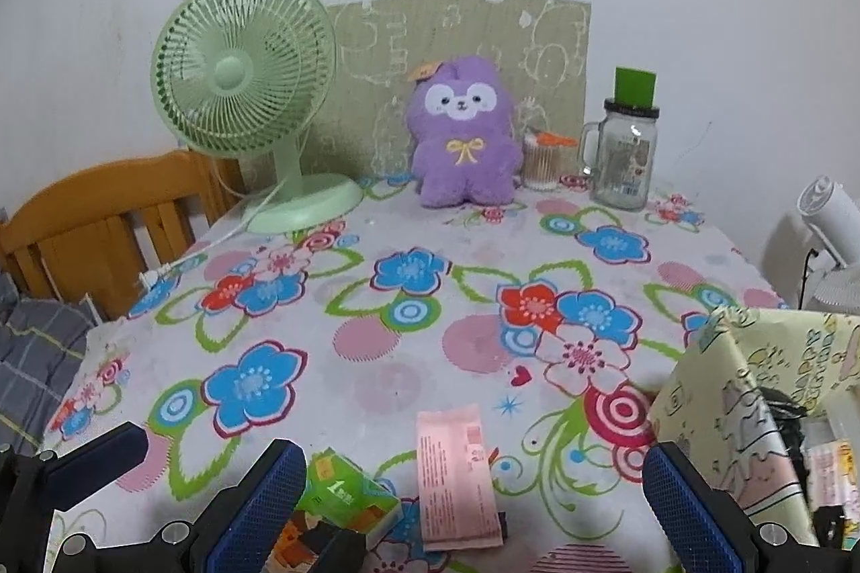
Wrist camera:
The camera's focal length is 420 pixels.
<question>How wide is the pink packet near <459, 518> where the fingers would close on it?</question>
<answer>0.038 metres or so.</answer>
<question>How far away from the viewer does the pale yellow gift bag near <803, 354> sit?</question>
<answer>The camera is 0.176 metres from the pale yellow gift bag near <803, 354>.</answer>
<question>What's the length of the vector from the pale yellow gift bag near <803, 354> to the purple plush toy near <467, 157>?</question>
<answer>Somewhere around 0.411 metres.</answer>
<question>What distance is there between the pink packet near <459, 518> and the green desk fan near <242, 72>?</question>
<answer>Close to 0.425 metres.</answer>
